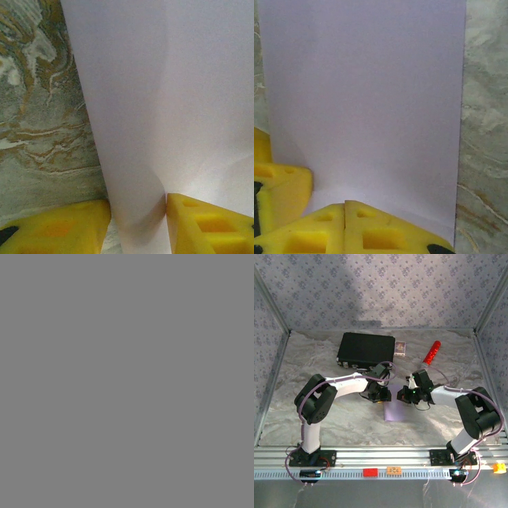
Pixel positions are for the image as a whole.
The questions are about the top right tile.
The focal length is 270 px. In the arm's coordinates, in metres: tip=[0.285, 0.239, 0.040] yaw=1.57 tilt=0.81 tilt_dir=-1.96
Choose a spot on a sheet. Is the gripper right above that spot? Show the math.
Sheet: at (368, 73)
Going straight down, the gripper lands at: (386, 191)
Offset right in the image ≈ -0.008 m
Offset up in the image ≈ 0.048 m
Image right, in the arm's axes = (cos(yaw), sin(yaw)) = (cos(1.57), sin(1.57)) = (0.001, 1.000)
Image up, in the arm's axes = (-sin(yaw), cos(yaw)) = (-1.000, 0.001)
Move = offset right × image right + offset up × image up = -0.008 × (0.001, 1.000) + 0.048 × (-1.000, 0.001) = (-0.048, -0.008) m
New position = tip + move = (0.285, 0.239) + (-0.048, -0.008) = (0.237, 0.231) m
Distance to move = √((-0.048)² + (-0.008)²) = 0.049 m
Lined up (within 0.02 m)? 0.049 ≥ 0.02, so no
